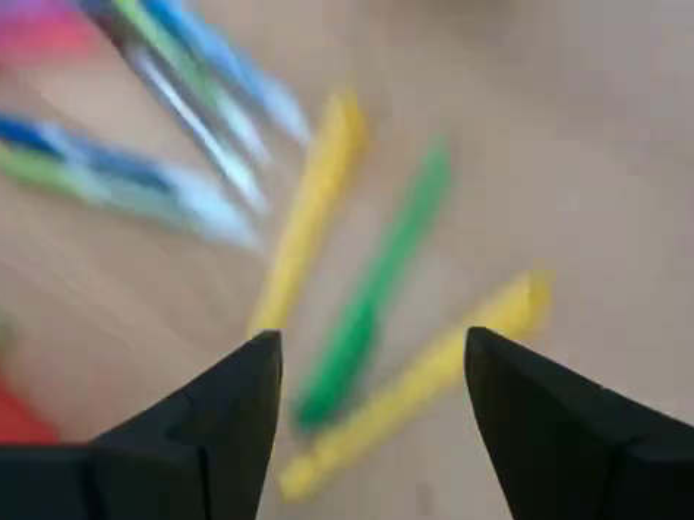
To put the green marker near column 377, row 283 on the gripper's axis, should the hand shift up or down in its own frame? Down.
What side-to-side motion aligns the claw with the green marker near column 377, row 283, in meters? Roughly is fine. 0.01 meters to the right.
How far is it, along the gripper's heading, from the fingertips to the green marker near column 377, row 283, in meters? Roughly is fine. 0.09 meters.
